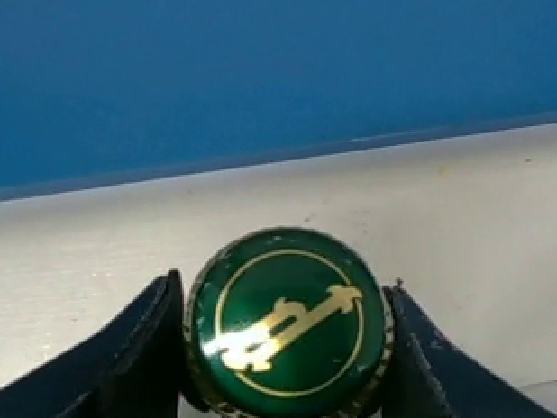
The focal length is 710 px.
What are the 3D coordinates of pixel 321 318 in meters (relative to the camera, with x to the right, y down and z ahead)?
(0.006, 0.016, 0.101)

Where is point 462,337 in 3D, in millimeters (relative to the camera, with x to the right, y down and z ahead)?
(72, 51, 273)

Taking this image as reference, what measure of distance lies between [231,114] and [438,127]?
87 millimetres

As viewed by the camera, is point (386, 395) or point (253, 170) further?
point (253, 170)

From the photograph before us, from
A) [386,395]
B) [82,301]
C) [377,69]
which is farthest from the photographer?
[377,69]

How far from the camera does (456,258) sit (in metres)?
0.283

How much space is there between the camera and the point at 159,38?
30.3 cm

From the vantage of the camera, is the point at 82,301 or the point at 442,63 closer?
the point at 82,301

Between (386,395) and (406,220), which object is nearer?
(386,395)

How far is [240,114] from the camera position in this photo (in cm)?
29.2

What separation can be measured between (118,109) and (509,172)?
0.543ft

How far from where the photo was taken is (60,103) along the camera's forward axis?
0.956 ft

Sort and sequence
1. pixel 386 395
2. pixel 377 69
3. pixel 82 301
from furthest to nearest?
1. pixel 377 69
2. pixel 82 301
3. pixel 386 395

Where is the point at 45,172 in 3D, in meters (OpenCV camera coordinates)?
(-0.091, -0.014, 0.282)

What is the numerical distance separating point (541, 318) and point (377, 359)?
0.618ft

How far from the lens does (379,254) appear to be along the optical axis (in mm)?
283

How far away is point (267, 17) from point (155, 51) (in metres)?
0.050

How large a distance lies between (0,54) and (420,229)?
188 mm

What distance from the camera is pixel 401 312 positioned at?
0.401ft

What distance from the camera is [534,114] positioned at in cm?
29.7

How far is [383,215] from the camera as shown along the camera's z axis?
11.37 inches

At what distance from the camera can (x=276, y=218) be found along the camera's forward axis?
0.941 ft
